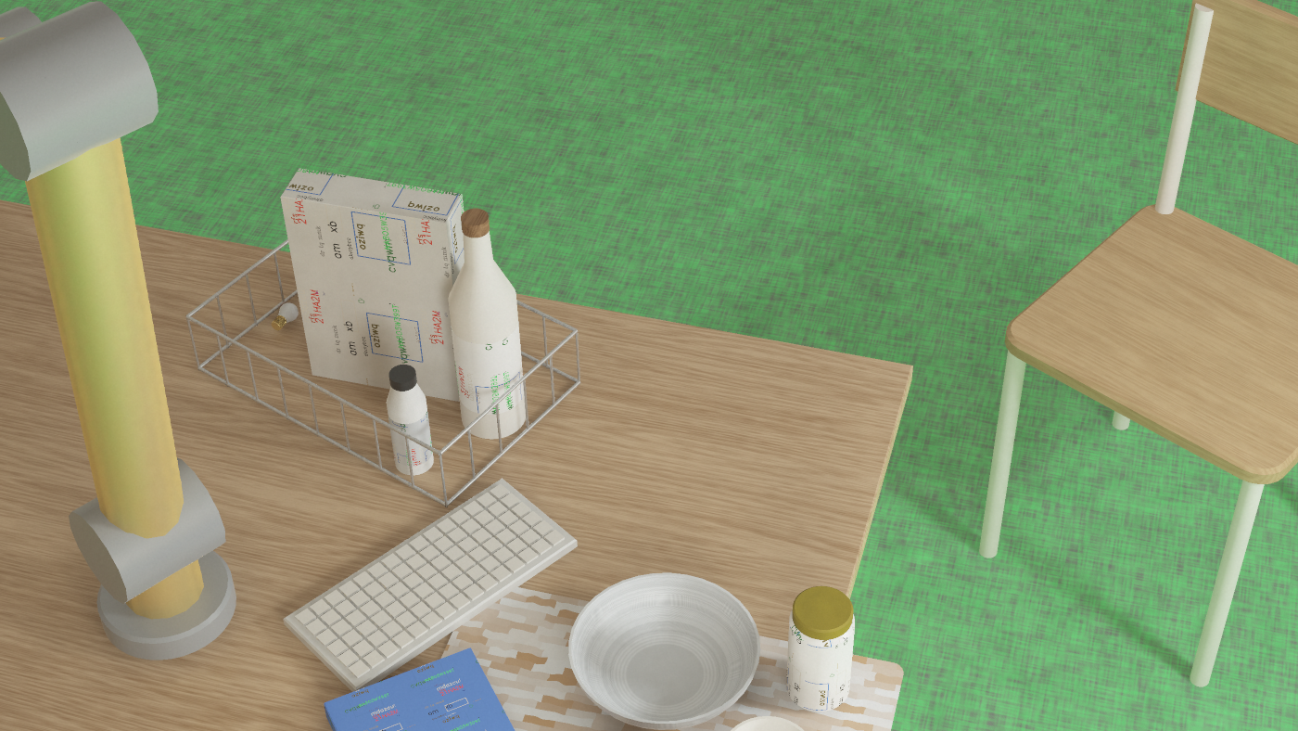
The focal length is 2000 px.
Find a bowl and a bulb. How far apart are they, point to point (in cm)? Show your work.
Bowl: pixel (664, 650), depth ≈ 209.7 cm
Bulb: pixel (285, 315), depth ≈ 247.6 cm
Difference across the image ≈ 58.8 cm
Depth difference = 247.6 - 209.7 = 37.9 cm
Total distance = sqrt(difference across the image^2 + depth difference^2) = sqrt(58.8^2 + 37.9^2) = 70.0 cm
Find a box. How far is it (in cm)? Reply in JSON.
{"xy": [375, 276], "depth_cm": 228.0}
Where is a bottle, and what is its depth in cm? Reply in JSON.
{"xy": [486, 335], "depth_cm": 222.7}
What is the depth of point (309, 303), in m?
2.34
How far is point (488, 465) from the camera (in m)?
2.30
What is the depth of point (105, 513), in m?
2.00
